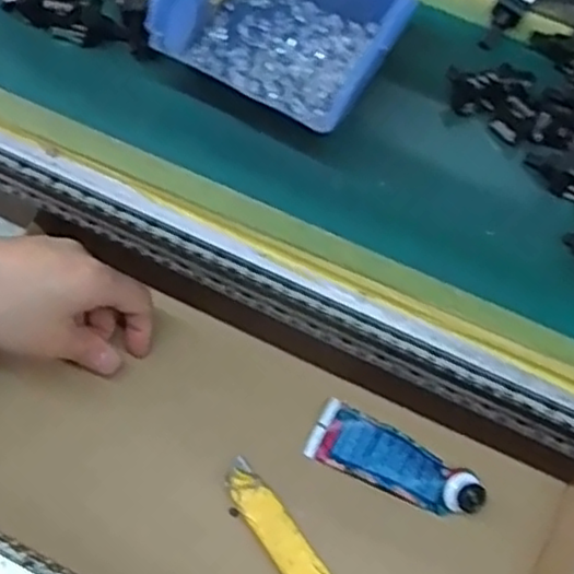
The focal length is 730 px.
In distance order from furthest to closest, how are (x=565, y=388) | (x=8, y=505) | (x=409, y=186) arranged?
1. (x=8, y=505)
2. (x=409, y=186)
3. (x=565, y=388)

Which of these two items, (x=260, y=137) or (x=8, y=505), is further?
(x=8, y=505)

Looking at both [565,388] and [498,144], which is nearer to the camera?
[565,388]

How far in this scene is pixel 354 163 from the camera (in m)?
0.375

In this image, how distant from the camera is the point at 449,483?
40.8cm

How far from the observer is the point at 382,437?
425 millimetres

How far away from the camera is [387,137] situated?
38.4cm

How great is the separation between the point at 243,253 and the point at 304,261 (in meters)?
0.030

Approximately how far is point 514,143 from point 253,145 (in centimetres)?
13.1

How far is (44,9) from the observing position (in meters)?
0.384

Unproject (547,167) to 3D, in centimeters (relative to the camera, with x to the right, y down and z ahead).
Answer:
(12.4, -5.6, 37.5)

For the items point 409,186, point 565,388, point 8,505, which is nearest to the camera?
point 565,388

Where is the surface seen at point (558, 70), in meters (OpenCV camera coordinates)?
(0.137, -0.109, 0.406)

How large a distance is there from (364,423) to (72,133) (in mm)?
228

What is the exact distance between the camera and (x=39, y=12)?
386 mm

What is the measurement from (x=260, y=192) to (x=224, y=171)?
0.022 meters

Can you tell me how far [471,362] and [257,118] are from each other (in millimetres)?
160

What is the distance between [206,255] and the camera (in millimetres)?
366

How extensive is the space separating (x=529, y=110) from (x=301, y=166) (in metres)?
0.112

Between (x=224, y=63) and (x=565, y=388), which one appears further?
(x=224, y=63)

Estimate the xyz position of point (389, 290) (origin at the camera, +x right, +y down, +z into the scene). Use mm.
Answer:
(47, 2, 348)

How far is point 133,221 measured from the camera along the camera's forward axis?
1.215 ft

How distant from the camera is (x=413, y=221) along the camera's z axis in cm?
36.7
